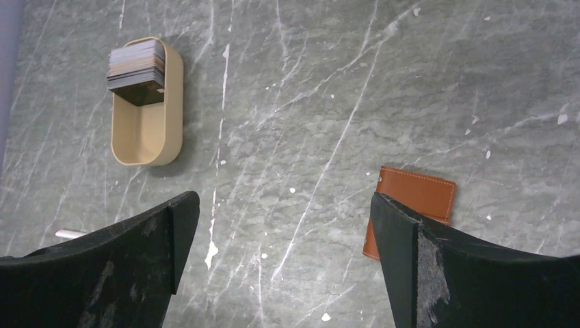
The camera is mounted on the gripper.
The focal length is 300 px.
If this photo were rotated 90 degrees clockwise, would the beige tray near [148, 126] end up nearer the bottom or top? top
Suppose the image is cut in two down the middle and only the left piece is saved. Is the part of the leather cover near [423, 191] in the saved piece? no
